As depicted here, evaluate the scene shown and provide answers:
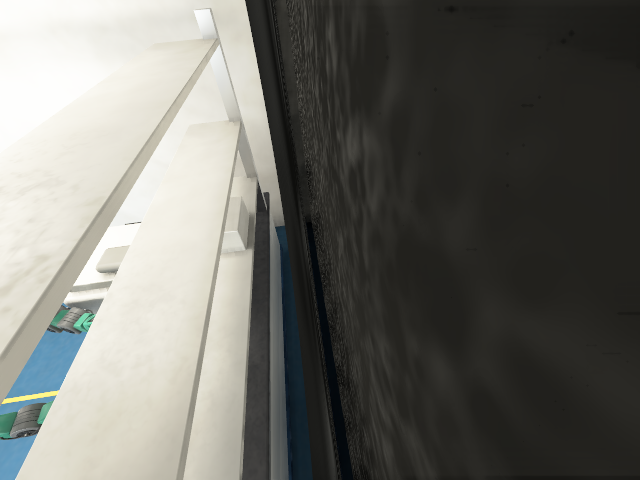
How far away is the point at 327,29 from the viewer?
16.38 inches

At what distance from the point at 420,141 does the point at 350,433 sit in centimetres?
161.4

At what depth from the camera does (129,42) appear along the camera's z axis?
188.6 cm

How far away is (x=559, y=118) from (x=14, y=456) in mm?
3464

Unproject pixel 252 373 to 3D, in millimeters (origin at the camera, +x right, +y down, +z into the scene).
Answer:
(-378, 747, 1428)

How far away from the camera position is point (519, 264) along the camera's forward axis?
0.097 metres

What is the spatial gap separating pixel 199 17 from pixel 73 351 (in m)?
3.049

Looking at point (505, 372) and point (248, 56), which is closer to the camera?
point (505, 372)

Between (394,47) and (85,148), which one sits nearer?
(394,47)

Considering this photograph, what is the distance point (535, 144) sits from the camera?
8.4cm

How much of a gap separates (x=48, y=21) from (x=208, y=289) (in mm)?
2412

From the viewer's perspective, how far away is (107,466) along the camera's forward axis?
557mm

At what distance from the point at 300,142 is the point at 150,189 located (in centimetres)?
172.0

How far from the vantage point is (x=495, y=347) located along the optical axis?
11.7cm

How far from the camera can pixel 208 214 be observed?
1104 mm

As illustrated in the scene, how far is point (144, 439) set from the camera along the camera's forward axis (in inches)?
23.04

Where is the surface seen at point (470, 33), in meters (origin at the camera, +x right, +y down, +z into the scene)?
(0.062, -0.086, 0.106)

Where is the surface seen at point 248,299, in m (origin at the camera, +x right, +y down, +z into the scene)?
(-0.371, 0.309, 1.324)

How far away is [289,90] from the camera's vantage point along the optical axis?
2259 mm

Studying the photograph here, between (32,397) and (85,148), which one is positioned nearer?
(85,148)

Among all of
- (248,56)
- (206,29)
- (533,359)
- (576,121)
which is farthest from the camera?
(248,56)

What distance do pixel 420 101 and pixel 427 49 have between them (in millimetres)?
25

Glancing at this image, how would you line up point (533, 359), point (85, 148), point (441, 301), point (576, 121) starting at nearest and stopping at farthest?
point (576, 121) → point (533, 359) → point (441, 301) → point (85, 148)
